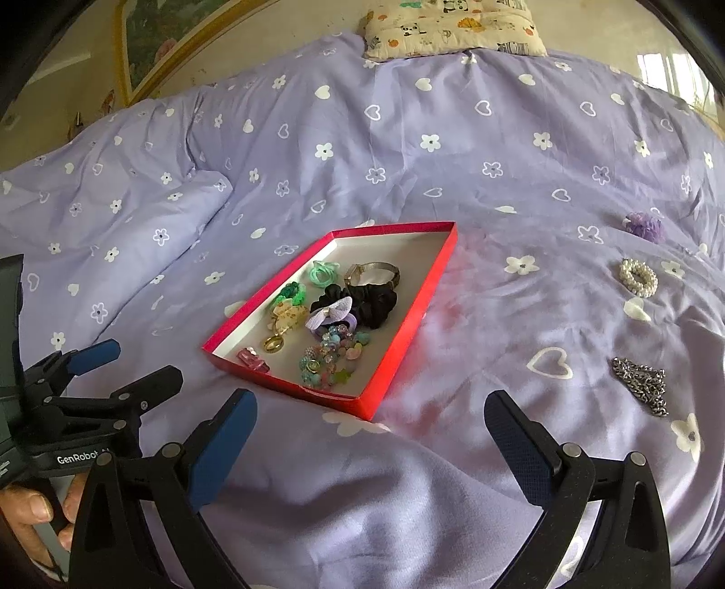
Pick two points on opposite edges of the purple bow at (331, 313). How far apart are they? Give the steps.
Physical size ≈ 4.6 cm
Endpoints: (306, 326), (351, 304)
Apparent size = sqrt((351 - 306)^2 + (326 - 304)^2) = 50 px
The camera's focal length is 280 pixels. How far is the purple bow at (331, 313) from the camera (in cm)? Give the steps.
Depth = focal length * physical size / apparent size = 280 * 4.6 / 50 = 25.8 cm
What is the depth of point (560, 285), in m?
0.237
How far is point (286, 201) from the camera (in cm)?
59.9
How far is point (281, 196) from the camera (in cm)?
60.9
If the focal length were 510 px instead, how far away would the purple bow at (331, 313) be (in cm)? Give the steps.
Depth = focal length * physical size / apparent size = 510 * 4.6 / 50 = 46.9 cm
